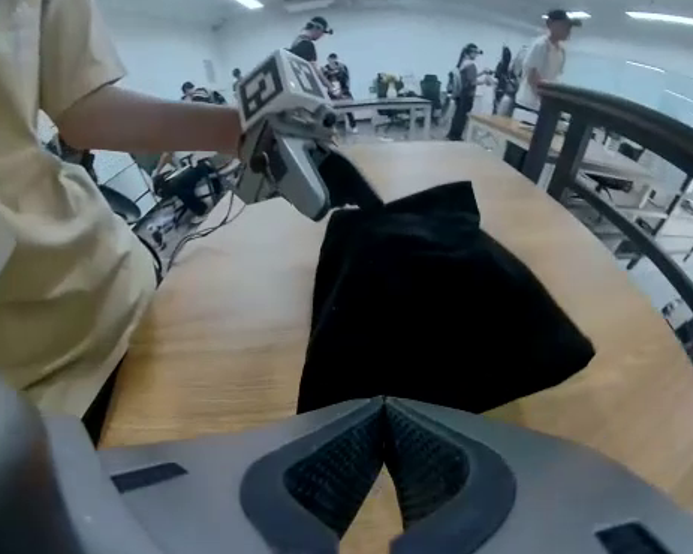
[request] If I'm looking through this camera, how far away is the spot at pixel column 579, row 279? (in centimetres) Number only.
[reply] 21.5
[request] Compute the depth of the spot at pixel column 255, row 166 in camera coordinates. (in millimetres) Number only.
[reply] 208
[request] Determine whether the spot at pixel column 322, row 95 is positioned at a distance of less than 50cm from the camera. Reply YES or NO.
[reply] YES
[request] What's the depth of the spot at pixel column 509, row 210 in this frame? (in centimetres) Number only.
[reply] 34.5
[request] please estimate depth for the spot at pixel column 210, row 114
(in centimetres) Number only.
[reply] 23.6
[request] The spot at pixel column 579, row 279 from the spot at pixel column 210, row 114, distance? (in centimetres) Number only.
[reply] 53.7
